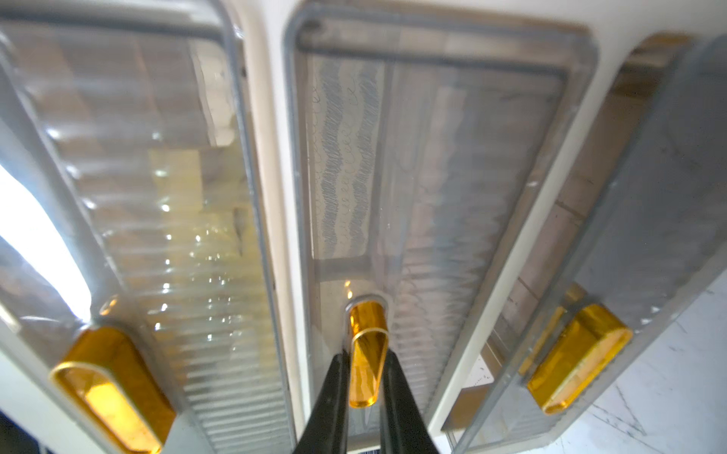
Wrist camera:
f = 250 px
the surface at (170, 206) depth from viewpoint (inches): 2.4
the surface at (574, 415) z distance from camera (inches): 5.8
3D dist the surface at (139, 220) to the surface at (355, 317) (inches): 2.8
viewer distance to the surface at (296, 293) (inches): 3.6
